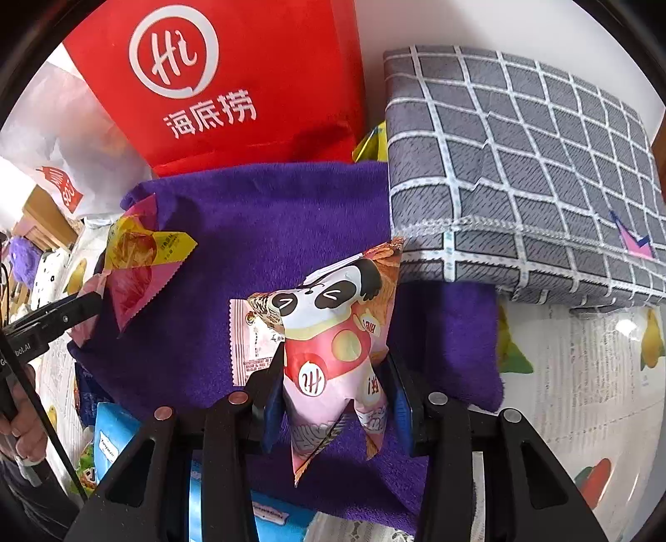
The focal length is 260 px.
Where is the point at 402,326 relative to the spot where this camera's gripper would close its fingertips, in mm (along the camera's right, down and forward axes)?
(37, -11, 19)

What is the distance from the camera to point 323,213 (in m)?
0.189

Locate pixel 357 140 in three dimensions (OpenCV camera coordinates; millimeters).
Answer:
(15, -111, 177)

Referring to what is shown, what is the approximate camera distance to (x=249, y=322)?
0.148 meters

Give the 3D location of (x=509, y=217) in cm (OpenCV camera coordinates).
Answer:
(9.4, -3.6, 11.4)

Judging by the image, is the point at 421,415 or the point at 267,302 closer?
the point at 421,415

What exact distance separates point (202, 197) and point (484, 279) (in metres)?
0.241

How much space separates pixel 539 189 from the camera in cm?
11.8

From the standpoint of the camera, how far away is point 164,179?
21.0 cm

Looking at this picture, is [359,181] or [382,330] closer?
[382,330]

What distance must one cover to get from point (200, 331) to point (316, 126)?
6.75 inches

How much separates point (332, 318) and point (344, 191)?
125mm

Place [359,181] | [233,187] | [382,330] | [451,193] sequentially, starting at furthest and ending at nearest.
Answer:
[233,187], [359,181], [451,193], [382,330]

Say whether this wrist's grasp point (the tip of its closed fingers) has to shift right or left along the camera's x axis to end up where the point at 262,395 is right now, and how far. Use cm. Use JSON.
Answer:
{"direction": "left", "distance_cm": 2.7}

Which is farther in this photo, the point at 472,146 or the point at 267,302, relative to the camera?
the point at 472,146

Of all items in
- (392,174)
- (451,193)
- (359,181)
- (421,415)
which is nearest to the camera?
(421,415)

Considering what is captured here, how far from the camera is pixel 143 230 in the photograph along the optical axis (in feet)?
0.538

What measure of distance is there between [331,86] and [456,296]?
14.9 centimetres

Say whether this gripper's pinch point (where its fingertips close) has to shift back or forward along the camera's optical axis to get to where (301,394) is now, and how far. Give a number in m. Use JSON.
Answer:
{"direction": "back", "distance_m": 0.047}

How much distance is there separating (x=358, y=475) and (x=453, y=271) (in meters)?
0.118

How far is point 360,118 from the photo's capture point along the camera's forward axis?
0.553 feet

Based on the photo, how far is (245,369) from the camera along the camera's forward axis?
0.142 metres

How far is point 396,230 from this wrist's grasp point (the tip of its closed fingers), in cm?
7.3

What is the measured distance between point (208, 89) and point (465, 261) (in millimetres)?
200

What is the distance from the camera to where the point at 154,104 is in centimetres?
13.0

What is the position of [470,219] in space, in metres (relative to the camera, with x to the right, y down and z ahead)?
(0.067, -0.033, 0.115)

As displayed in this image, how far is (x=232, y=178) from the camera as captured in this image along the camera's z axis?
0.194m
